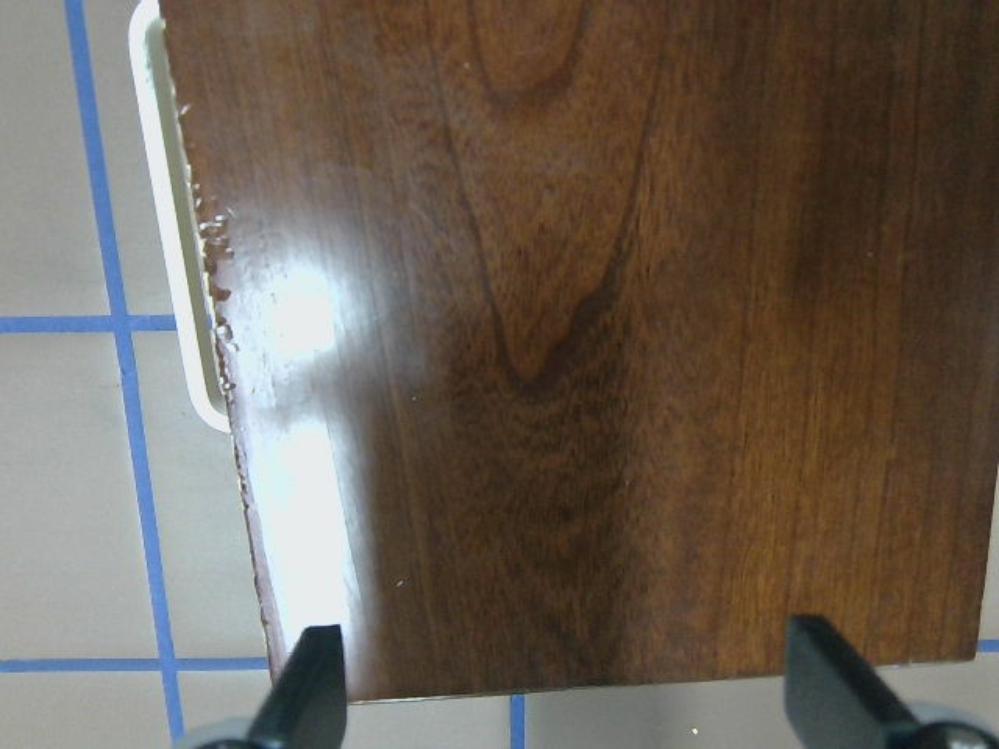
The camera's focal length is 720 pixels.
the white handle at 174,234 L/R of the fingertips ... left
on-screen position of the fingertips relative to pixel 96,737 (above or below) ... above
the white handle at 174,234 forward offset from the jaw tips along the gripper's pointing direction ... 0.13 m
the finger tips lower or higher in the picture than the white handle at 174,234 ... lower
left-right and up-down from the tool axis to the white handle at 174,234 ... left by 0.14 m and up by 0.10 m
